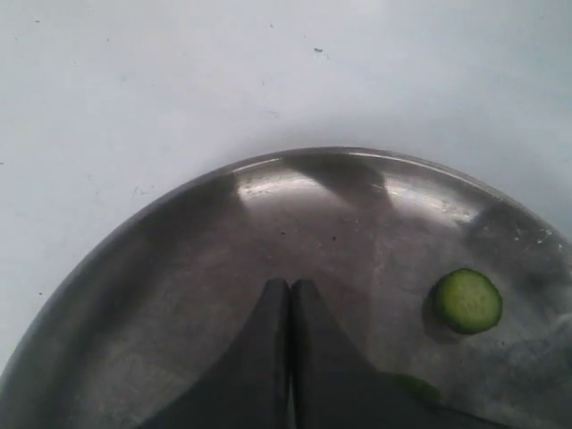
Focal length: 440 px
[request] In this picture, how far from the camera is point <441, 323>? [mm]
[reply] I'd estimate 185 mm.
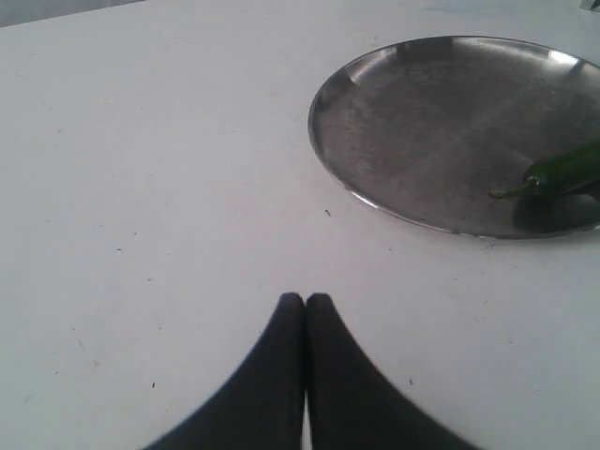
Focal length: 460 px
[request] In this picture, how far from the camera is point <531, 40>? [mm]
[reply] I'd estimate 462 mm.
